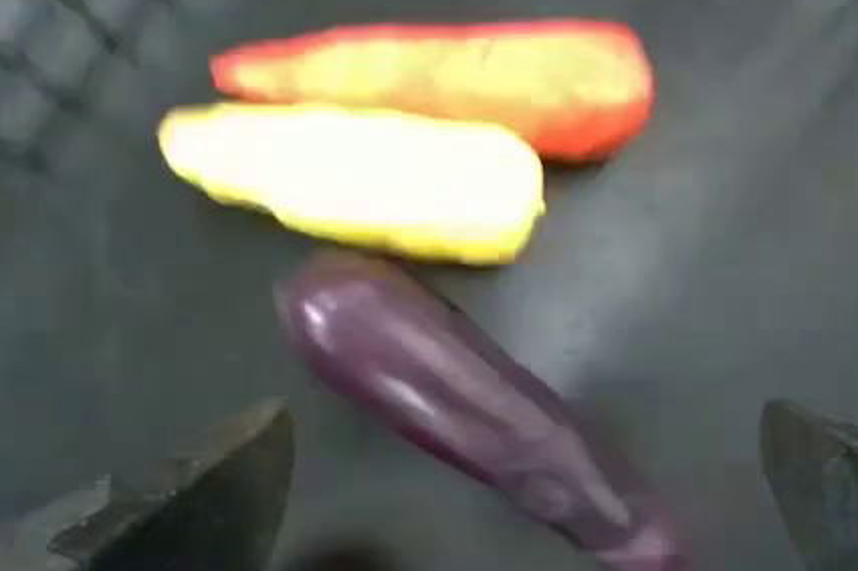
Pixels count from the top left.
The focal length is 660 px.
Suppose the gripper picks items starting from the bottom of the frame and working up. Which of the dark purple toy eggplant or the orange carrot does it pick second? the orange carrot
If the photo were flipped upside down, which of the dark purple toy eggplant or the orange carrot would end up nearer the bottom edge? the orange carrot
